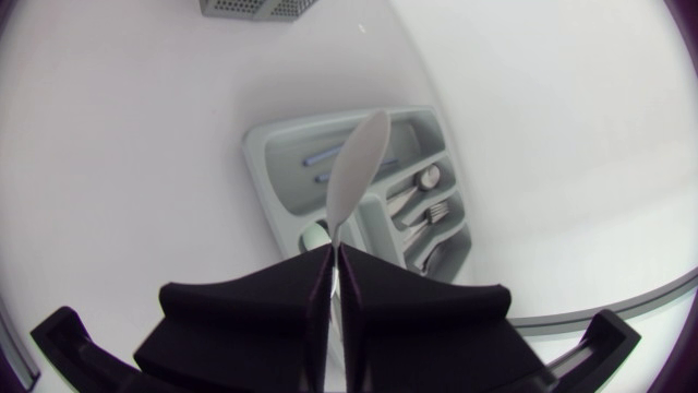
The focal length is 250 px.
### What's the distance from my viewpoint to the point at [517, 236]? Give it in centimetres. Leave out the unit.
59.9

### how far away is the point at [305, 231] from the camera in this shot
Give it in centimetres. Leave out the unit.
21.5

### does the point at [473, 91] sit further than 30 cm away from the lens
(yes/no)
Yes.

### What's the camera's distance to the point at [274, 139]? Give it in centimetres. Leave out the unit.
20.6

